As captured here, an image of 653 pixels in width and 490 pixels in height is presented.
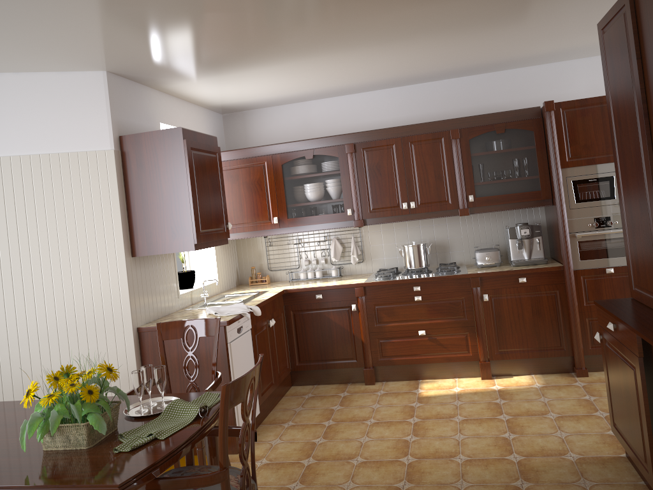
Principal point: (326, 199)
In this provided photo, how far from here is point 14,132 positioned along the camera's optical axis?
336 centimetres

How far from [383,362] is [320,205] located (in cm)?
136

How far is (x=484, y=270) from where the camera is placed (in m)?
4.41

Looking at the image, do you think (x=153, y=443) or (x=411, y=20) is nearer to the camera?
(x=153, y=443)

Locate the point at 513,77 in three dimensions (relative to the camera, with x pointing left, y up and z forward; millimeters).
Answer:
(-1606, 1049, 4836)

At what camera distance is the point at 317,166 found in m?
4.73

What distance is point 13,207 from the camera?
3.33m

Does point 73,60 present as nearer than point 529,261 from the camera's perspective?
Yes

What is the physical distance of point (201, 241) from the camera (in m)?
3.57

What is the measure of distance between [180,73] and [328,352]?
245 centimetres

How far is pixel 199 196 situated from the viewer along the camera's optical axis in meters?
3.61

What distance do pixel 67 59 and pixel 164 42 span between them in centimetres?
60

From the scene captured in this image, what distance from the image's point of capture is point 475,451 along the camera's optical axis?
3.11 meters

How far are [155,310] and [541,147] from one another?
309cm

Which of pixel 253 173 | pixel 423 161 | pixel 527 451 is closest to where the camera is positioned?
pixel 527 451

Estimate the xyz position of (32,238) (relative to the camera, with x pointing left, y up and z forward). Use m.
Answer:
(1.75, -0.23, 3.35)

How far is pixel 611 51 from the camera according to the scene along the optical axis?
270 cm

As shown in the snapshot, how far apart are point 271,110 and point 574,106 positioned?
102 inches

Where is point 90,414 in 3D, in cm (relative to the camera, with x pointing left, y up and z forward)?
(74, -67, 175)

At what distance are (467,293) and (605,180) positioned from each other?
1312 millimetres

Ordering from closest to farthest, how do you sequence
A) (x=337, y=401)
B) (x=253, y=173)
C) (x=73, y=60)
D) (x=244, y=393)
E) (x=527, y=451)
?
1. (x=244, y=393)
2. (x=527, y=451)
3. (x=73, y=60)
4. (x=337, y=401)
5. (x=253, y=173)

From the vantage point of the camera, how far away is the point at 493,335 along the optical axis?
4320 millimetres
